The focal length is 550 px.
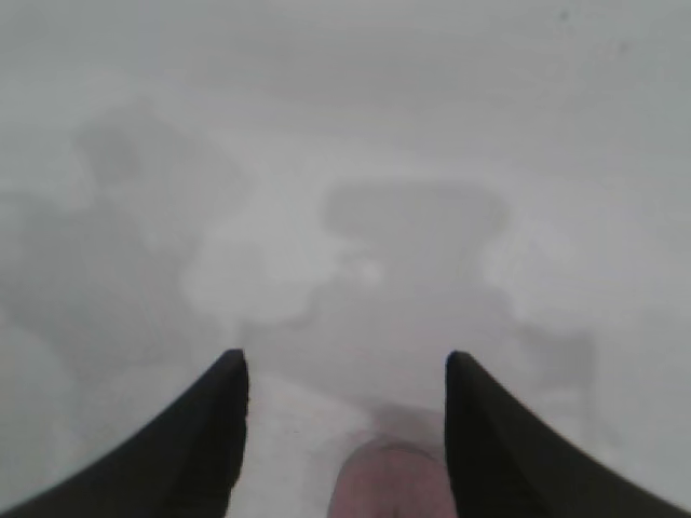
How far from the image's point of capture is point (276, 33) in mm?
306

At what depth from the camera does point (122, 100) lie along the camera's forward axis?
12.45 inches

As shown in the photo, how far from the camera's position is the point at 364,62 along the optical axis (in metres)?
0.298

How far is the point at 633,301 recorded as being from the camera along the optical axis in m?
0.273

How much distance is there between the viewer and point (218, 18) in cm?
31.2

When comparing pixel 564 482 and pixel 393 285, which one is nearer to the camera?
pixel 564 482

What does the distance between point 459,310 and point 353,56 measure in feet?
0.480

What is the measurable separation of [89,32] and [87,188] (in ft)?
0.297

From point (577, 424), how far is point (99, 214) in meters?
0.276

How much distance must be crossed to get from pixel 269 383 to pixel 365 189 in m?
0.116

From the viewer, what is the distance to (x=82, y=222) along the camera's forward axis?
0.315 m

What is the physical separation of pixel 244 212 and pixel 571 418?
198 millimetres

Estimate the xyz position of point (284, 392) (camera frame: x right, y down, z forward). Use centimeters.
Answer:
(-3.4, 7.7, 29.4)

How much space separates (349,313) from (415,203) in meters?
0.068

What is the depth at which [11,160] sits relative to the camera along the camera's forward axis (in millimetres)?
324

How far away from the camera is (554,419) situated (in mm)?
275

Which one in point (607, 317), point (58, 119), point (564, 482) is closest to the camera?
point (564, 482)

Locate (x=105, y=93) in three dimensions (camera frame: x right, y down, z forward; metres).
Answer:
(-0.139, -0.088, 0.318)

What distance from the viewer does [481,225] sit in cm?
28.5

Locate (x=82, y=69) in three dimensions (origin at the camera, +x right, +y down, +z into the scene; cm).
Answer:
(-15.3, -10.2, 32.1)

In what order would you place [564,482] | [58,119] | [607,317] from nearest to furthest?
[564,482] → [607,317] → [58,119]

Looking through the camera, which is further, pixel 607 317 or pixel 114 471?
pixel 607 317

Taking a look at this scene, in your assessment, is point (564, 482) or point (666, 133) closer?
point (564, 482)
